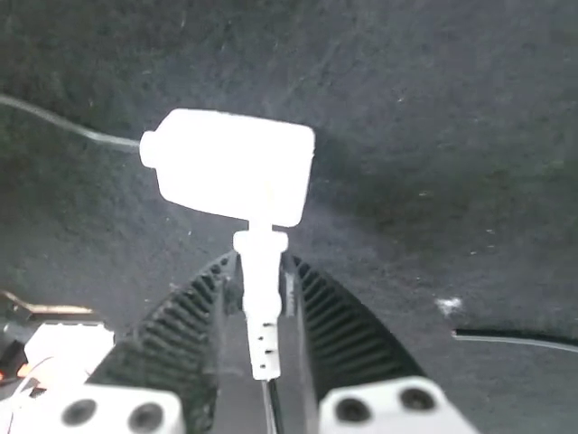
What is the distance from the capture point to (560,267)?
0.472 ft

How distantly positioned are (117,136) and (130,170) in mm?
15

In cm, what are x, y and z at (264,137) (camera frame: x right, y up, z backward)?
(-0.6, 2.3, -12.5)

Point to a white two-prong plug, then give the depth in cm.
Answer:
[260, 303], 12.4 cm

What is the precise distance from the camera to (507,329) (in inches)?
6.67

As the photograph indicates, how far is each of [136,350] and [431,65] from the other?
102 mm

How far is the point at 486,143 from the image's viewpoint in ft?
0.397

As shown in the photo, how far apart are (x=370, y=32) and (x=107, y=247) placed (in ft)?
0.490

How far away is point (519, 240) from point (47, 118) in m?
0.172

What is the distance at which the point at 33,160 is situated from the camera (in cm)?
16.6

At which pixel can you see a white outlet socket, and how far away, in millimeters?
(231,167), 128 millimeters

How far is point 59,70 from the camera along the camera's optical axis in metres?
0.136

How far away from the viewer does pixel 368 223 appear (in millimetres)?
150

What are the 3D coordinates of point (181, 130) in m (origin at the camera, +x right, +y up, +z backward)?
(-0.032, 0.026, -0.131)

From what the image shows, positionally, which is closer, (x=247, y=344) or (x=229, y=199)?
(x=229, y=199)

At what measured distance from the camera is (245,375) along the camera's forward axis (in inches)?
9.58

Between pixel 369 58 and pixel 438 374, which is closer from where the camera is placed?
pixel 369 58

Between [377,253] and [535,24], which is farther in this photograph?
[377,253]

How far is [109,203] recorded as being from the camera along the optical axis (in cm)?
17.3
